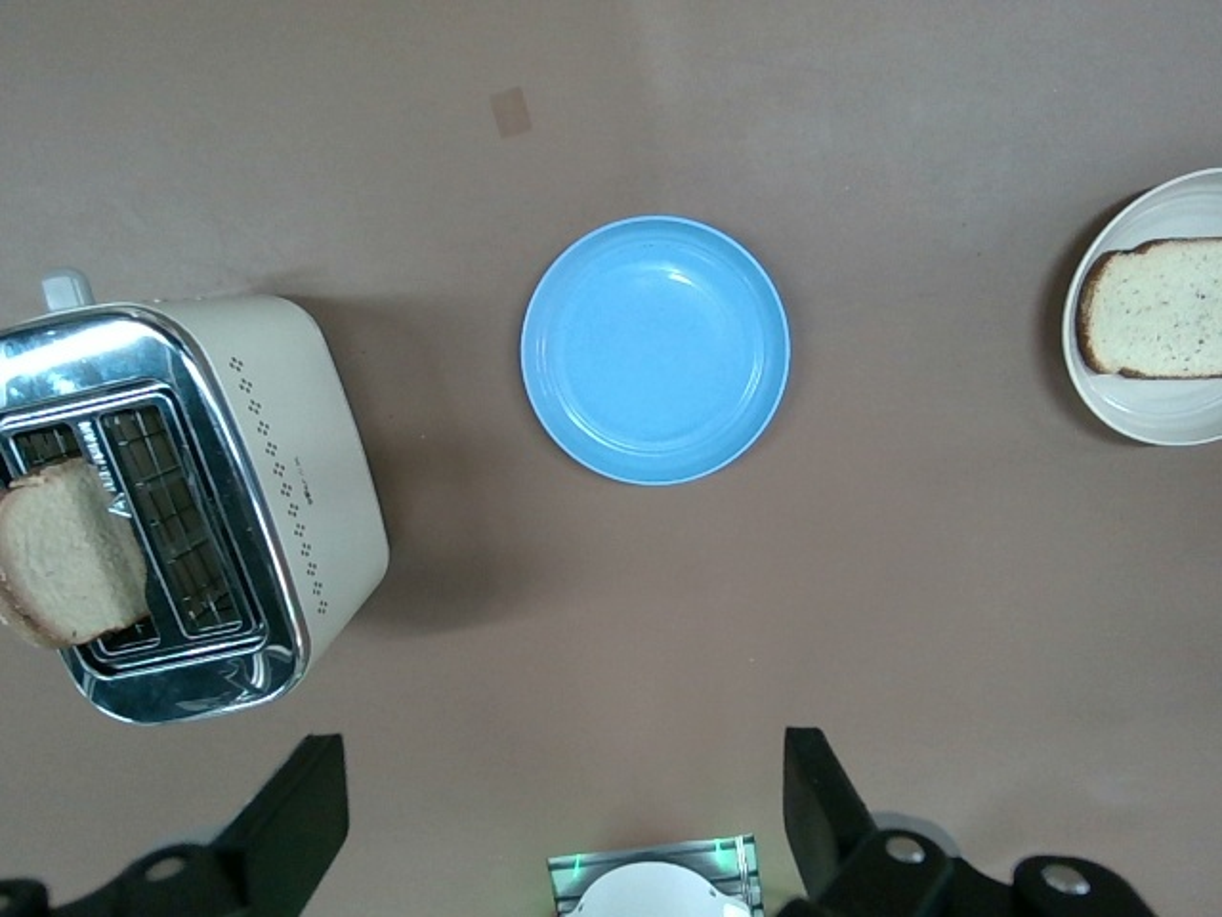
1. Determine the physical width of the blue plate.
The blue plate is approximately 7.8 inches in width.
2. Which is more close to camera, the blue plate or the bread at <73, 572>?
Comparing how far the blue plate and the bread at <73, 572> are from the camera, the nearer is the bread.
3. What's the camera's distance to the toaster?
The estimated depth of the toaster from the camera is 15.8 inches.
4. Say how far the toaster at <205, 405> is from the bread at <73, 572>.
The distance from the toaster at <205, 405> to the bread at <73, 572> is 4.8 inches.
